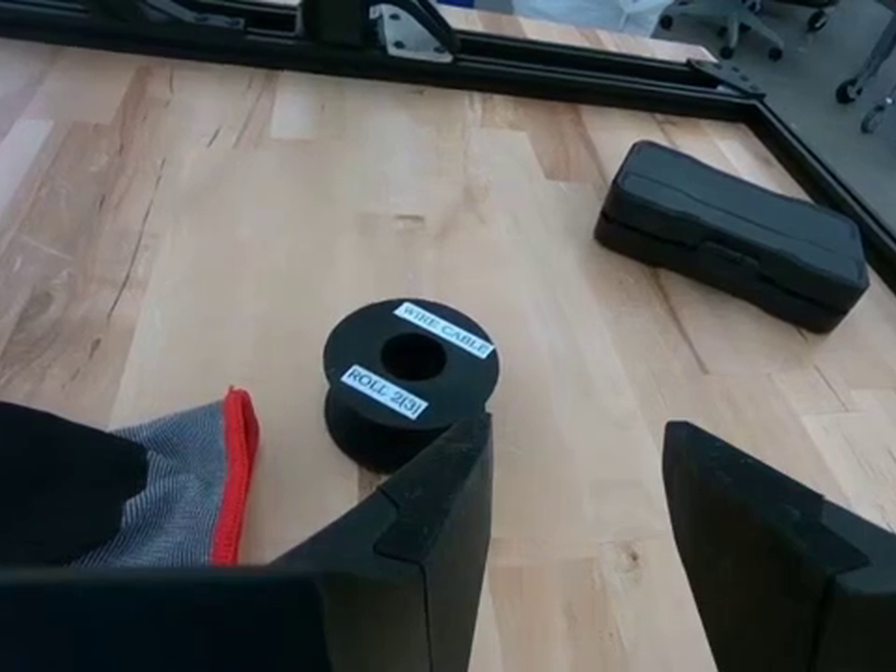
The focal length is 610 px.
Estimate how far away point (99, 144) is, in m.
0.34
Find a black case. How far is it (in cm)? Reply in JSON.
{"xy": [730, 236], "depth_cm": 34.3}
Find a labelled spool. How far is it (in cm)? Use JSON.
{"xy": [409, 381], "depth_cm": 22.8}
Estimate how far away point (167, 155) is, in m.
0.34
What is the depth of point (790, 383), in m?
0.33
